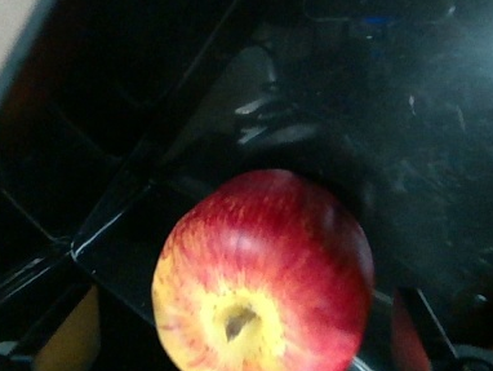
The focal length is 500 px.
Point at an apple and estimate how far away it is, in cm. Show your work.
Location: (262, 283)
Edges: (166, 240), (361, 338)
Size in pixels = sqrt((361 - 166)**2 + (338 - 240)**2) = 218 px
Actual size ~ 6.4 cm
Distance = focal length * actual size / size in pixels = 500 * 6.4 / 218 = 14.7 cm
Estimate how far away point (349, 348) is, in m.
0.141
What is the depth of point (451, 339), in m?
0.203
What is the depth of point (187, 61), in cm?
19.6
